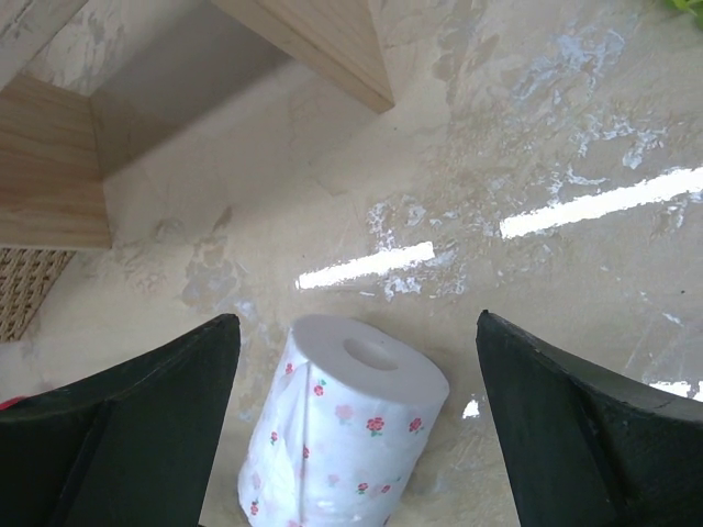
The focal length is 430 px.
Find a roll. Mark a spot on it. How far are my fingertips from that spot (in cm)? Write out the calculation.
Where the fingertips would meet: pixel (356, 322), depth ≈ 14.9 cm
Roll: pixel (355, 401), depth ≈ 23.0 cm
Forward = object depth - fingertip depth = 23.0 - 14.9 = 8.1 cm
Right of the fingertips ≈ -0.1 cm
Down from the fingertips ≈ 5.2 cm
Total distance = sqrt(forward^2 + right^2 + down^2) = sqrt(8.1^2 + (-0.1)^2 + 5.2^2) = 9.6 cm
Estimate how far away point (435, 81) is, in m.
0.31
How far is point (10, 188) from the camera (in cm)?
43.5
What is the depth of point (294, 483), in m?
0.24
